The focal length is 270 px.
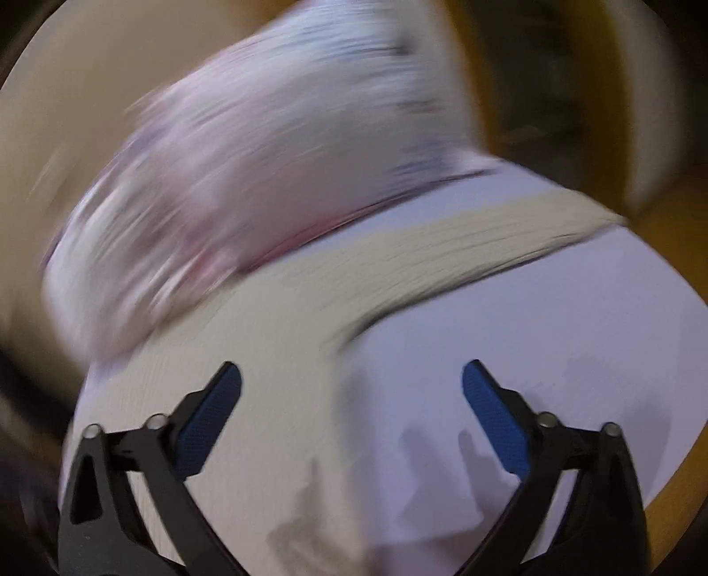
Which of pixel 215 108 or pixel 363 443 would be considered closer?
pixel 363 443

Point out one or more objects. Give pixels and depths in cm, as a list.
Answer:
- lavender bed sheet [553, 355]: 15.2 cm

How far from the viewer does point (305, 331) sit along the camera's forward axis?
274 mm

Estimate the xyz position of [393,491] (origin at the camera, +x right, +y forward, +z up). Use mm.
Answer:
(27, 140, -131)

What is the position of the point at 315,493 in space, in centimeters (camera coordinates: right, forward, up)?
(-2.6, 14.9, -14.1)

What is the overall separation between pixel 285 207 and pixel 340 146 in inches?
4.32

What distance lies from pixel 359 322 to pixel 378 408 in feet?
0.29

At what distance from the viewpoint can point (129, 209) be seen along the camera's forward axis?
1.079 ft

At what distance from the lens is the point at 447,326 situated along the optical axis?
21.3 centimetres

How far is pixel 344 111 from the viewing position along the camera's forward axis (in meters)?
0.28

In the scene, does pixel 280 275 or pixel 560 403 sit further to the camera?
pixel 280 275

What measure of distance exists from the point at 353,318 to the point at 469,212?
193 millimetres

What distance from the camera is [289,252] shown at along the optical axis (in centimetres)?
40.7

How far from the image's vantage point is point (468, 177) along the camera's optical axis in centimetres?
36.3

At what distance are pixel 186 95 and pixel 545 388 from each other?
55.0 centimetres

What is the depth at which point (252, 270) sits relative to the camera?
412 mm

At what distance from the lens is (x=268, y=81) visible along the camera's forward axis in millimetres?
263

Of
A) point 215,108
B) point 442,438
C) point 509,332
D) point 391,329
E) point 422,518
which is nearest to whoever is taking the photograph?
point 422,518
